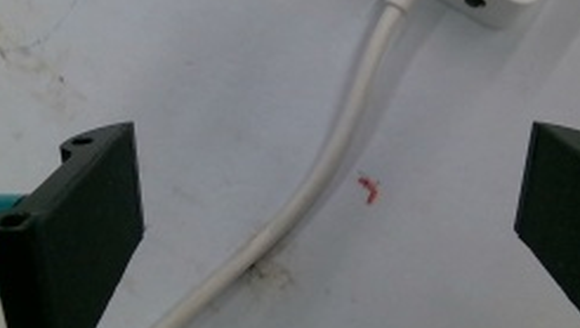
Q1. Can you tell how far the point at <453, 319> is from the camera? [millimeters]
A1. Close to 206 mm.

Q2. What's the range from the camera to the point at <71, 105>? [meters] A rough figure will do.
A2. About 0.22 m.

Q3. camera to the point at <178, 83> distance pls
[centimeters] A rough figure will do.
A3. The camera is 22 cm from the point at <178, 83>.

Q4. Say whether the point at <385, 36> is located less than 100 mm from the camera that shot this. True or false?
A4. false

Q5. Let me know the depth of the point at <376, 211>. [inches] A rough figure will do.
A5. 8 in or so.

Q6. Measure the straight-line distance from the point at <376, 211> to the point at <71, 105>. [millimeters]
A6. About 138 mm, straight-line.

